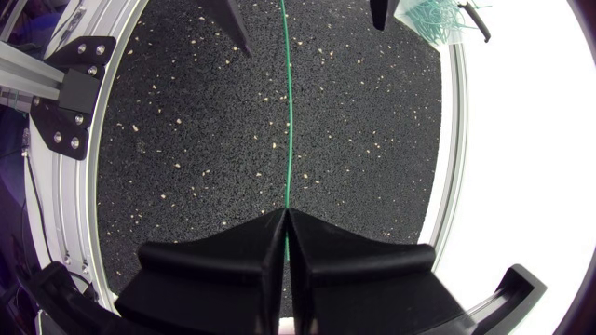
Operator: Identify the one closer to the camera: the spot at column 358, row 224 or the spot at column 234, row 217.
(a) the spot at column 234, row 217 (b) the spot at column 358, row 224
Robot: a
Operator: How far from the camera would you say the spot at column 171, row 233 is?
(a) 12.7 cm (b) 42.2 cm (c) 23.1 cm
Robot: c
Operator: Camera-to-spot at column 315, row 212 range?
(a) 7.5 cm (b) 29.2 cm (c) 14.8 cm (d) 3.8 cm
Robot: b
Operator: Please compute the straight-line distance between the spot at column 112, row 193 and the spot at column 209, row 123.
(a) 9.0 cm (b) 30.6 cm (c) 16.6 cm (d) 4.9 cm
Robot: c
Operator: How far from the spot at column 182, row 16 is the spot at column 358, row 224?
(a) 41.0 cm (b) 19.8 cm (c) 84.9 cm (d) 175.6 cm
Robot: a
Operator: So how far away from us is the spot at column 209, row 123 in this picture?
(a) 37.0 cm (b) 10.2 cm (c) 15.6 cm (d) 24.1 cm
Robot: d
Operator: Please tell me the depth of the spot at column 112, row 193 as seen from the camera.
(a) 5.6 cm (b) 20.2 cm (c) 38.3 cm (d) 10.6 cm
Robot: b
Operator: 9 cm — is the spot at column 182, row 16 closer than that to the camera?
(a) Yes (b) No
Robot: b
